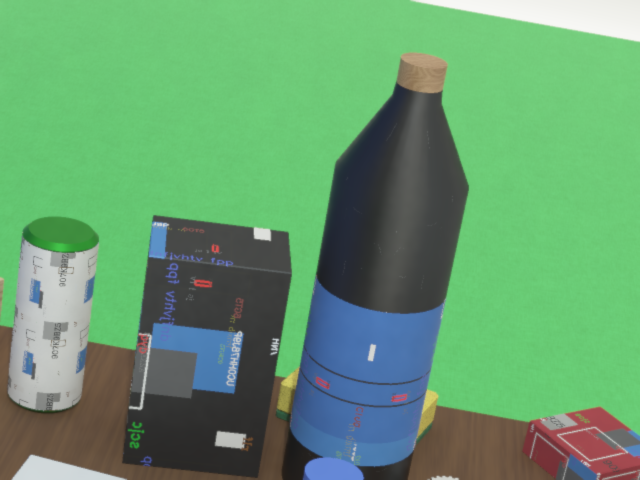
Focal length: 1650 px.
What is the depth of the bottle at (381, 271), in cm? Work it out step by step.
True span: about 8.6 cm
Endpoints: (318, 260), (448, 283)
Apparent span = sqrt((448 - 318)^2 + (283 - 260)^2) = 132 px
Distance = focal length * true span / apparent span = 1650 * 8.6 / 132 = 107.5 cm
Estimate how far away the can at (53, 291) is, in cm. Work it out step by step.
True span: about 14.0 cm
Endpoints: (41, 412), (62, 217)
Apparent span = sqrt((62 - 41)^2 + (412 - 217)^2) = 196 px
Distance = focal length * true span / apparent span = 1650 * 14.0 / 196 = 117.9 cm
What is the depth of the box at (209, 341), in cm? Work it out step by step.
True span: about 17.1 cm
Endpoints: (193, 470), (225, 224)
Apparent span = sqrt((225 - 193)^2 + (470 - 224)^2) = 248 px
Distance = focal length * true span / apparent span = 1650 * 17.1 / 248 = 113.8 cm
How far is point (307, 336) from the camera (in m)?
1.10
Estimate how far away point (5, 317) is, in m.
3.01
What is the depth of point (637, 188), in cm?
416.0
